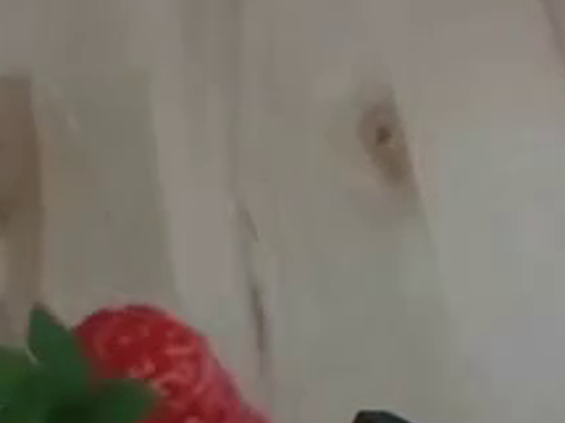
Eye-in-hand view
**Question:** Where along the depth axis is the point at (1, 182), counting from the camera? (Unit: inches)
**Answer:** 5.6 in.

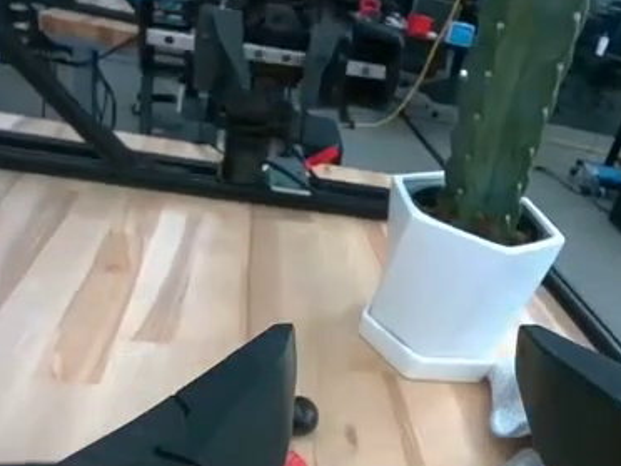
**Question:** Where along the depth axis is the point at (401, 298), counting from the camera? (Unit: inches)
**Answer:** 16.7 in.

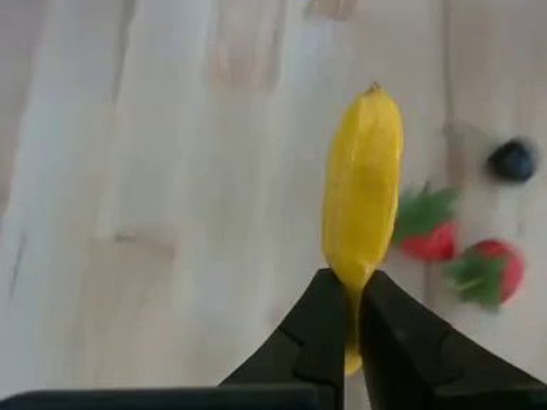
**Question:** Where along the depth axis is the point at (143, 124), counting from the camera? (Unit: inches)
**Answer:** 10.3 in.

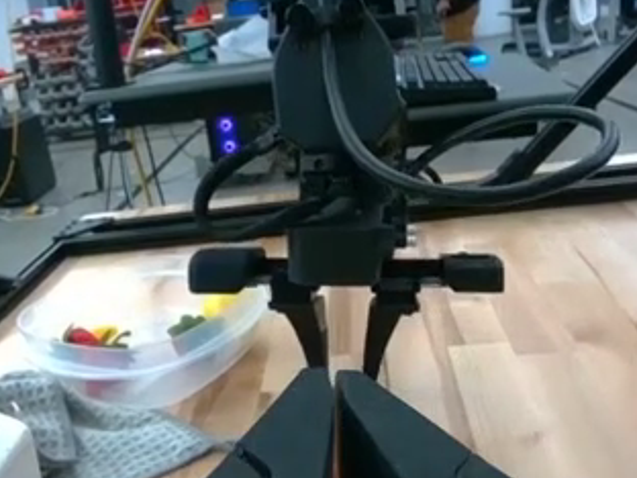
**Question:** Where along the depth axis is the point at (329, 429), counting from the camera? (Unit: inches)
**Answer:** 3.2 in.

